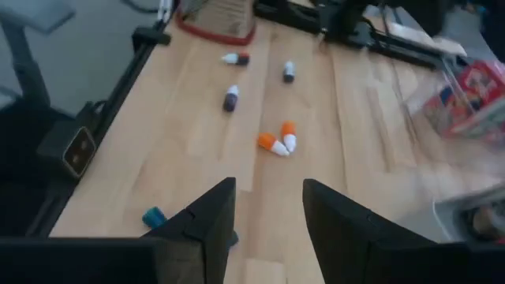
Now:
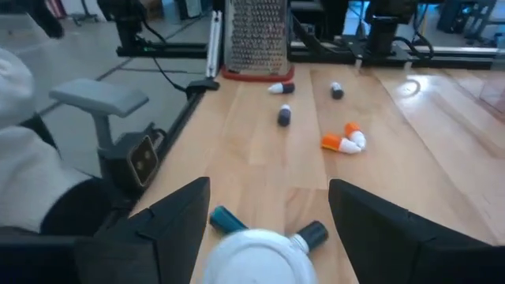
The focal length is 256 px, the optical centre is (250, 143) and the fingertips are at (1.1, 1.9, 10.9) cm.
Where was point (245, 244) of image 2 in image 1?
out of view
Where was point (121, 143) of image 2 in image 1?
[54, 137]
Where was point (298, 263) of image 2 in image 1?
out of view
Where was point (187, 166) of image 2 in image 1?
[126, 150]
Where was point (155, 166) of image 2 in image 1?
[92, 152]
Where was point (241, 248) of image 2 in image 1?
out of view
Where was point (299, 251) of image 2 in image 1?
out of view
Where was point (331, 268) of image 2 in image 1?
[234, 272]
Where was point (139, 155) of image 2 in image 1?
[74, 149]
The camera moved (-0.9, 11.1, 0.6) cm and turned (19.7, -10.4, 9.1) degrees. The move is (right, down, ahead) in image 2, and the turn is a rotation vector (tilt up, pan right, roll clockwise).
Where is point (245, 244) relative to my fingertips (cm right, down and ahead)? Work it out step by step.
In image 1: out of view, so can't triangulate
Estimated depth ~ 10.4 cm
Right of the camera = (x - centre x) * depth / focal length = (245 - 250) * 10.4 / 256 = -0.2 cm
Down from the camera = (y - centre y) * depth / focal length = (244 - 143) * 10.4 / 256 = 4.1 cm
Offset = (right, down, depth) - fingertips = (-0.2, 4.1, 10.4) - (1.1, 1.9, 10.9) = (-1.3, 2.2, -0.5) cm
Is that point where the fingertips would close? no
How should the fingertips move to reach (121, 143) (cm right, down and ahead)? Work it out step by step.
In image 1: (54, 137)
Lens distortion: small
Corrected for the turn = (54, 137) rotated by (-19.7, 10.4, -9.1) degrees = (117, 250)
Shift in y = 250 - 143 = 107 px
Pixels from centre = 250 - 143 = 107 px
Depth = (focal length * move down - pixels from centre * move ahead) / shift = (256 * 11.1 - 107 * 0.6) / 107 = (2841.6 - 64.2) / 107 = 2777.4 / 107 = 26.0 cm
Right of the camera = (x - centre x) * depth / focal length = (121 - 250) * 26.0 / 256 = -13.1 cm
Down from the camera = (y - centre y) * depth / focal length = (143 - 143) * 26.0 / 256 = 0.0 cm
Offset = (right, down, depth) - fingertips = (-13.1, 0.0, 26.0) - (1.1, 1.9, 10.9) = (-14.2, -1.9, 15.1) cm
Is that point where the fingertips would close? no
